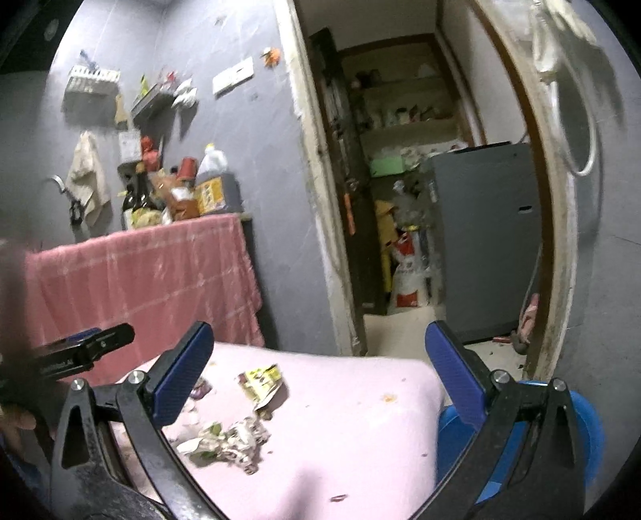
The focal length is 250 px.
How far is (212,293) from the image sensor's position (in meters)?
0.557

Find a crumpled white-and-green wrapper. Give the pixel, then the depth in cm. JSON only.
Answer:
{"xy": [224, 438], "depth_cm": 17.2}

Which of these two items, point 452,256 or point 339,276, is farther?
point 452,256

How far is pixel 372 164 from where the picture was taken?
164.2 centimetres

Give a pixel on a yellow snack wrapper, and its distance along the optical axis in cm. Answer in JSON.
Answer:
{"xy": [263, 382], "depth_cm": 26.5}

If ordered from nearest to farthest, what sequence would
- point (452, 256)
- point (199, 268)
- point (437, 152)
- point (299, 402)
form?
point (299, 402) < point (199, 268) < point (452, 256) < point (437, 152)

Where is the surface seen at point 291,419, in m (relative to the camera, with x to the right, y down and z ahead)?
(-0.025, 0.175, 0.215)

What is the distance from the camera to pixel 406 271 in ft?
4.875

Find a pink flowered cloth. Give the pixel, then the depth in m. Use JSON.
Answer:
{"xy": [361, 400], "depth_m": 0.224}

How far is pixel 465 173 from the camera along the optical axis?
79.4 cm

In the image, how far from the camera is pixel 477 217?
812mm

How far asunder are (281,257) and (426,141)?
5.125 ft

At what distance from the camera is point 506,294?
0.819 metres

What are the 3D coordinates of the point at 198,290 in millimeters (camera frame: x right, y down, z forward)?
(-271, 84, 518)

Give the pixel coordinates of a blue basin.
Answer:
(585, 424)

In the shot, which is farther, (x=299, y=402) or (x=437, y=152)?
(x=437, y=152)

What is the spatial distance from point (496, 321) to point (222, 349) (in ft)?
3.593

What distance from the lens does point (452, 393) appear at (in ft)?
0.233

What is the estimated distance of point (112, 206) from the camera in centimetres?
72.4

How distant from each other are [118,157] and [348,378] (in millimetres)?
1098

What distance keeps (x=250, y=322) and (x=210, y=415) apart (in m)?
0.440
